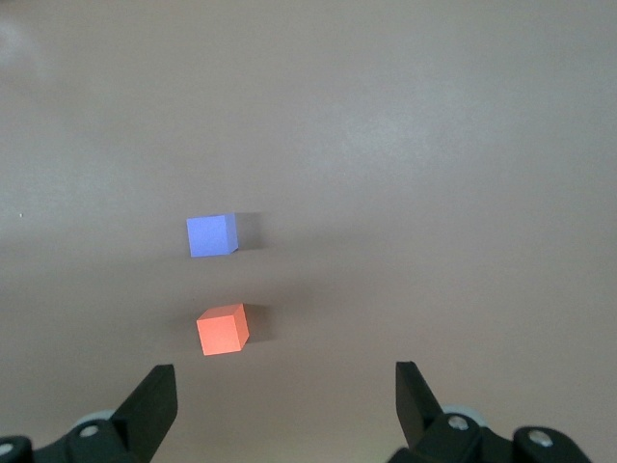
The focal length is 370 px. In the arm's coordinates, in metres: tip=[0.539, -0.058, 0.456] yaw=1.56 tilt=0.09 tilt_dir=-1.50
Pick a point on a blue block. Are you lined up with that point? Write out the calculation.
Blue block: pixel (213, 235)
Where the gripper would land: (326, 234)
Offset right in the picture ≈ -0.169 m
Offset up in the picture ≈ 0.006 m
Picture right, in the arm's axes = (cos(yaw), sin(yaw)) = (cos(1.56), sin(1.56)) = (0.011, 1.000)
Picture up, in the arm's axes = (-sin(yaw), cos(yaw)) = (-1.000, 0.011)
Move = offset right × picture right + offset up × picture up = -0.169 × (0.011, 1.000) + 0.006 × (-1.000, 0.011) = (-0.008, -0.169) m
New position = tip + move = (0.539, -0.058) + (-0.008, -0.169) = (0.531, -0.227) m
Length of the move = √((-0.008)² + (-0.169)²) = 0.169 m
Lined up (within 0.02 m)? 0.169 ≥ 0.02, so no
